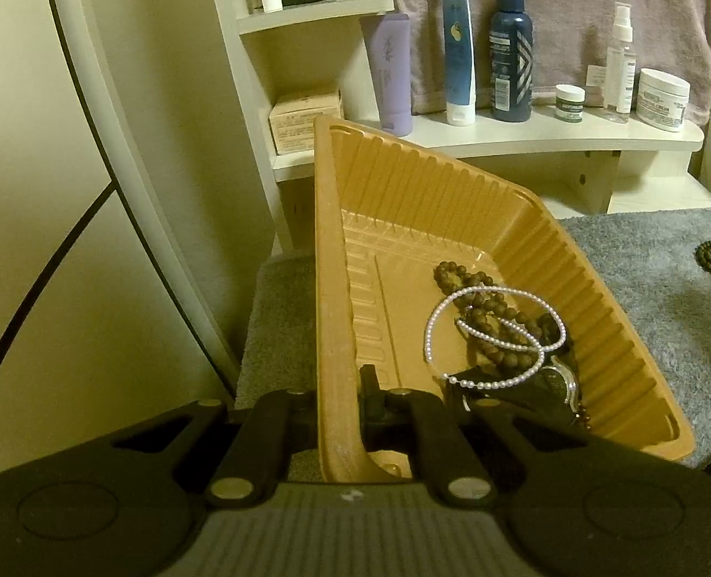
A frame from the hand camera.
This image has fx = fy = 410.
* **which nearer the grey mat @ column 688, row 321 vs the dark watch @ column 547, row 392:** dark watch
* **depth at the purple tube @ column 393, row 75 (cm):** 29.6
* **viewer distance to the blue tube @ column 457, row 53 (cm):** 29.6
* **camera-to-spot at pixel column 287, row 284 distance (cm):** 34.2
